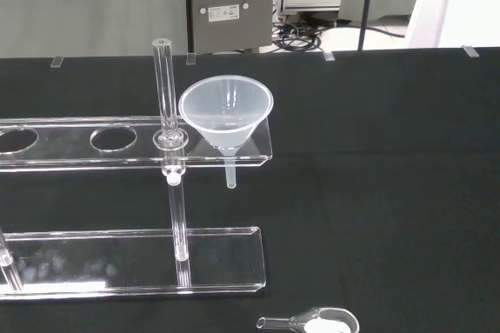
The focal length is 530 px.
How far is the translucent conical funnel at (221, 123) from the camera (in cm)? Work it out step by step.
Real size ≈ 7.5 cm
Opposite edges: (178, 103), (250, 138)
Apparent size = √((250 - 178)² + (138 - 103)²) = 80 px
Distance from the camera = focal length · real size / apparent size = 530 · 7.5 / 80 = 49.7 cm
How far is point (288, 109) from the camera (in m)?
0.902
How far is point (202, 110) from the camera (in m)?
0.522
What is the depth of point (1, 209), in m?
0.713
